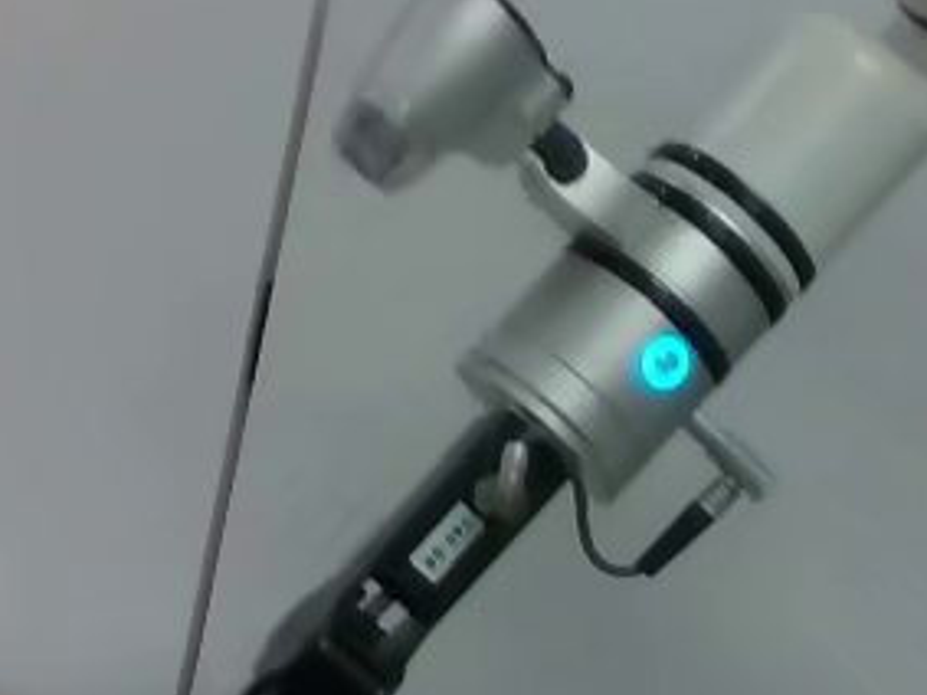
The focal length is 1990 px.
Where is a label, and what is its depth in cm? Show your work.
Pixel: (437, 552)
Endpoints: (419, 574), (472, 516)
Size in pixels = √((472 − 419)² + (574 − 516)²) = 79 px
Physical size ≈ 1.9 cm
Distance = focal length × physical size / size in pixels = 1990 × 1.9 / 79 = 47.9 cm
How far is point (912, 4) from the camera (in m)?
0.502
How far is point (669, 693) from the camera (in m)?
0.774
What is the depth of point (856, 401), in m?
0.745
